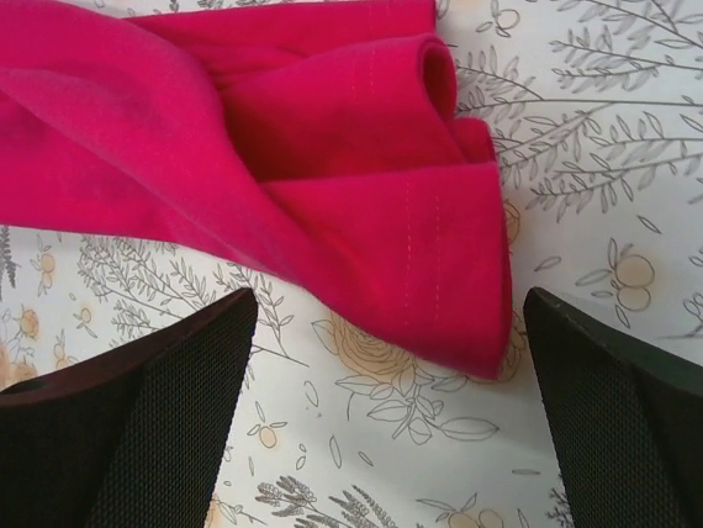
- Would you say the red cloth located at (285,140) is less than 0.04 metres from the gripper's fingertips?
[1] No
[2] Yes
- [1]
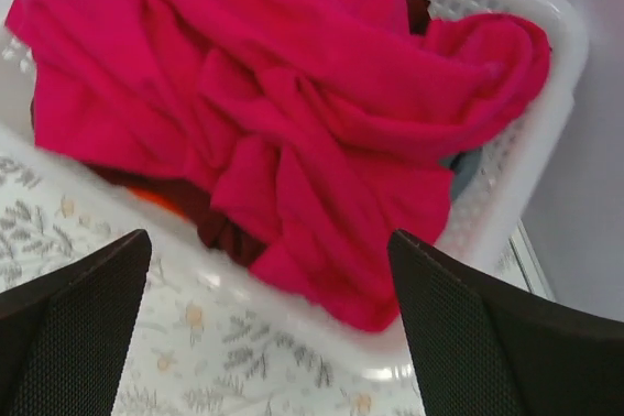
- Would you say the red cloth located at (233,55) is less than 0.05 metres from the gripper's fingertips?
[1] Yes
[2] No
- [2]
